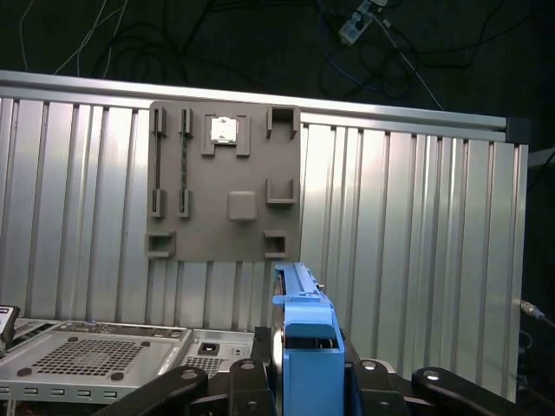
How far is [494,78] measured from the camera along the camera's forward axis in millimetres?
1301

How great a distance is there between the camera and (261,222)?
46.5 cm

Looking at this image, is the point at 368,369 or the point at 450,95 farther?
the point at 450,95

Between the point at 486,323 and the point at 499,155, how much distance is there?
0.240m

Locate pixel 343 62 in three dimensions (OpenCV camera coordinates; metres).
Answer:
(0.248, -0.559, 1.278)

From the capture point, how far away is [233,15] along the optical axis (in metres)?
1.268

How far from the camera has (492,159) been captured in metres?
0.491

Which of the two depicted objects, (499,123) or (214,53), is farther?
(214,53)

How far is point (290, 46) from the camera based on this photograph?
1.273m

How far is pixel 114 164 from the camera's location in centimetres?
46.2

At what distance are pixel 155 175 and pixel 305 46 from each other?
1.036m

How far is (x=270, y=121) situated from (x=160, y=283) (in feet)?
0.853

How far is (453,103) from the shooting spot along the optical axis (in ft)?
4.244

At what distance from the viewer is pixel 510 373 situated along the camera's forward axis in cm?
47.8

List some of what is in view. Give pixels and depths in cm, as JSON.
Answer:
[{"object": "worktop", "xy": [416, 225], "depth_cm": 48.1}, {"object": "disk", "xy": [303, 329], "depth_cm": 11.4}, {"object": "grey fixture plate", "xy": [226, 182], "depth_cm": 46.3}]

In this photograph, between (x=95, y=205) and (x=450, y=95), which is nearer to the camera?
(x=95, y=205)

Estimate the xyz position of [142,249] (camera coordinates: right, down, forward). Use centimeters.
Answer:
(-18.2, 5.0, 46.1)

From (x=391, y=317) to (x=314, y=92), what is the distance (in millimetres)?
997
